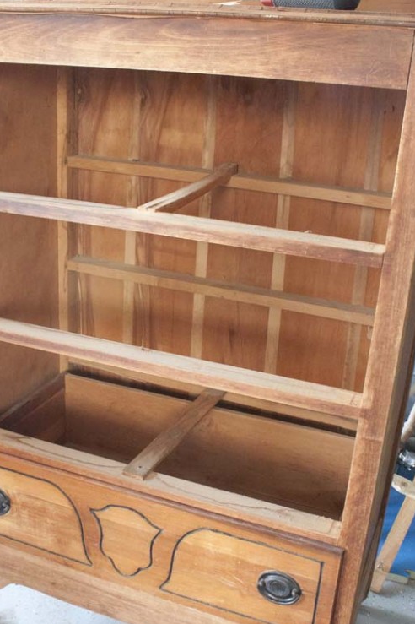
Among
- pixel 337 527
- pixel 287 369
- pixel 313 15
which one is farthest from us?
pixel 287 369

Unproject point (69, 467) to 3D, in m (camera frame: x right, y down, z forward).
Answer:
(-0.29, 0.33, 1.53)

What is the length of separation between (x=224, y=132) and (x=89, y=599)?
1.15m

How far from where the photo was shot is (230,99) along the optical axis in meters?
1.75

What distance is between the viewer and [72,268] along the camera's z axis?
2.01m

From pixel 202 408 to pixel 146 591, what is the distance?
0.48 metres

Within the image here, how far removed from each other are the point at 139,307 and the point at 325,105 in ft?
2.41

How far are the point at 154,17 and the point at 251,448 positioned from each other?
116cm

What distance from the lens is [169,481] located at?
1.49 m

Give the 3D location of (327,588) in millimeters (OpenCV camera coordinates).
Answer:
(232, 535, 1393)

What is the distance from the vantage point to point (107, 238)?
78.8 inches

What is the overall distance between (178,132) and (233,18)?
68 centimetres

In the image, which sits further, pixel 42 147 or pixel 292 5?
pixel 42 147

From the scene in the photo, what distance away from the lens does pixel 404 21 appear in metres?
1.06

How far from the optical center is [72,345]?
142 cm

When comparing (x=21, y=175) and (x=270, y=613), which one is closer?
(x=270, y=613)

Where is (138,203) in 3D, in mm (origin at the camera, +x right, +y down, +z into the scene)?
(-180, -284, 1900)

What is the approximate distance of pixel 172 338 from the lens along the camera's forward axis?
2.02m

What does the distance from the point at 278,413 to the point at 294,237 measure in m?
0.84

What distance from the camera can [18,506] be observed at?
1.62m

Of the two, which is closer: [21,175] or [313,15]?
[313,15]

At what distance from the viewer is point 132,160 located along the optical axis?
1.88 m

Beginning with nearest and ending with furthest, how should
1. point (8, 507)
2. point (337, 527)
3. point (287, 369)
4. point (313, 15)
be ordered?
1. point (313, 15)
2. point (337, 527)
3. point (8, 507)
4. point (287, 369)
